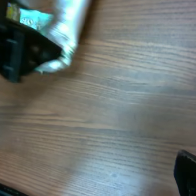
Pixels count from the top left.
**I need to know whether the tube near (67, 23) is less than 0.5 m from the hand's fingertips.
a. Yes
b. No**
a

